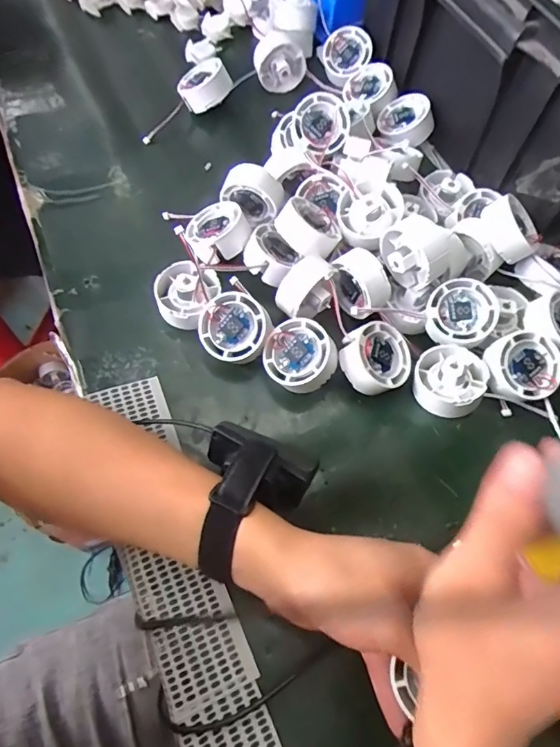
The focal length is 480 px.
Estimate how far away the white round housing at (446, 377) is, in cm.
38.6
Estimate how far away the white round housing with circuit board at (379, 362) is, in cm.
38.5
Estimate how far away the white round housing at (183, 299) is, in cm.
40.6
